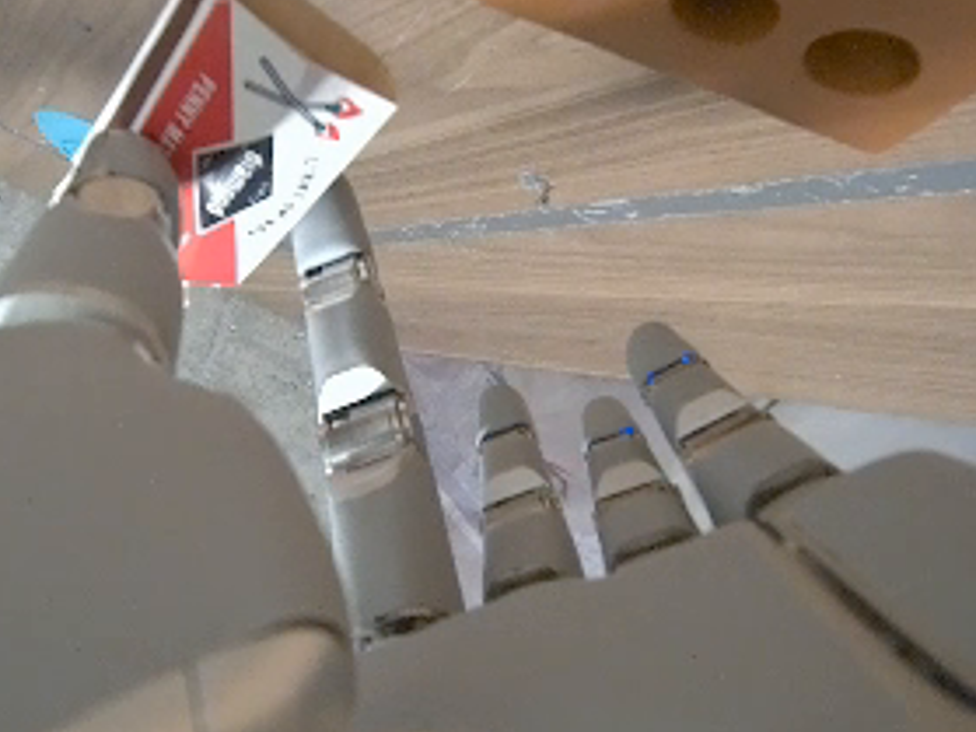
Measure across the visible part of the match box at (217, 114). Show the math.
True span ≈ 3.7 cm
Endpoints: (141, 48), (318, 202)
Apparent span = sqrt((318 - 141)^2 + (202 - 48)^2) = 235 px
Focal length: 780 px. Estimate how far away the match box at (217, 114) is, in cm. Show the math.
Distance from the camera = focal length * true span / apparent span = 780 * 3.7 / 235 = 12.3 cm
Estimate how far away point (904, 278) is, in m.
0.310
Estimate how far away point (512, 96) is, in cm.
28.5
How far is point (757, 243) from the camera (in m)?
0.326
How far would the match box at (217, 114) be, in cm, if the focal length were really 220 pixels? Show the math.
Distance from the camera = focal length * true span / apparent span = 220 * 3.7 / 235 = 3.5 cm
